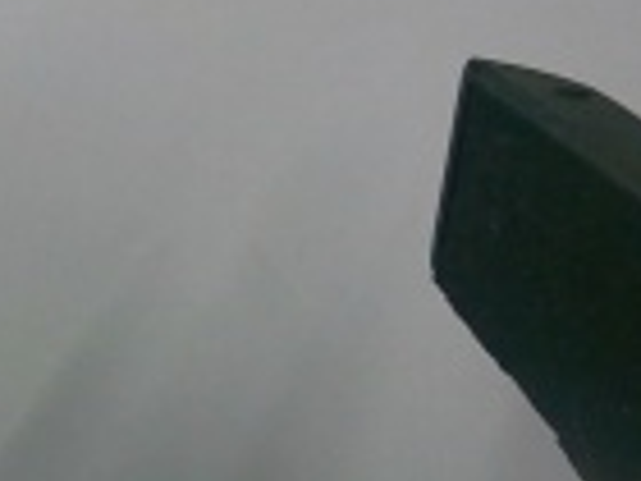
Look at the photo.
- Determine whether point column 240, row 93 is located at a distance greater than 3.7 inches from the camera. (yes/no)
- Yes
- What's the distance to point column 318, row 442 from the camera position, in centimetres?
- 13.8 centimetres
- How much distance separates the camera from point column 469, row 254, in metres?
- 0.106 metres
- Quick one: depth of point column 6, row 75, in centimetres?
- 15.9 centimetres
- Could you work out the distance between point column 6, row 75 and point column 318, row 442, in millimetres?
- 77 millimetres
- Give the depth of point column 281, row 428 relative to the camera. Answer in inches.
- 5.4 inches
